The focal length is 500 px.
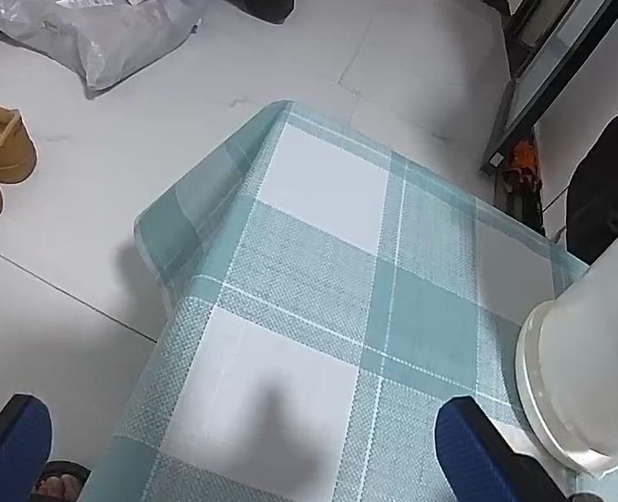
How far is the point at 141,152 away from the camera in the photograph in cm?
81.8

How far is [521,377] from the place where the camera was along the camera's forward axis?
258 mm

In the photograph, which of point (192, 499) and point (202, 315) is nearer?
point (192, 499)

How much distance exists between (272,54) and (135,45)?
1.249ft

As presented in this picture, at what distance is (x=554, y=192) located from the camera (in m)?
1.036

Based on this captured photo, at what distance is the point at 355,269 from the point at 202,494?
0.142 meters

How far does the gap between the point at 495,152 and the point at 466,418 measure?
1133 millimetres

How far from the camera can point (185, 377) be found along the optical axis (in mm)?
196

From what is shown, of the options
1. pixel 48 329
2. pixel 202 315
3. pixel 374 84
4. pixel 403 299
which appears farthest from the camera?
pixel 374 84

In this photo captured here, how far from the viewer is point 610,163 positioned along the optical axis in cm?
61.3

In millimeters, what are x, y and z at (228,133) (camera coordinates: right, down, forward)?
(-149, -222, 923)

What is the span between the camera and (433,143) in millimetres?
1166

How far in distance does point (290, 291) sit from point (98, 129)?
28.05 inches

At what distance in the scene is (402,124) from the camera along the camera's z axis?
3.818ft

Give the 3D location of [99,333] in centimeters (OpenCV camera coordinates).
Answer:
(-27.5, 10.9, 61.6)

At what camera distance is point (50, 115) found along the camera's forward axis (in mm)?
788

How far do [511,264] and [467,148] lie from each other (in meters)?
0.966

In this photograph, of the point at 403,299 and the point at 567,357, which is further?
the point at 403,299

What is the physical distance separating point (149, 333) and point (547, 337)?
527 mm

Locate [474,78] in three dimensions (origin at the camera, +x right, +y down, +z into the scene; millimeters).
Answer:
(548, -555, 1503)

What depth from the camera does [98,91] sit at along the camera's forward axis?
2.833 feet

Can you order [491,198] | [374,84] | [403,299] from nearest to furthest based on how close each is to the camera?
1. [403,299]
2. [491,198]
3. [374,84]

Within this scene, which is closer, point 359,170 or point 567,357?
point 567,357
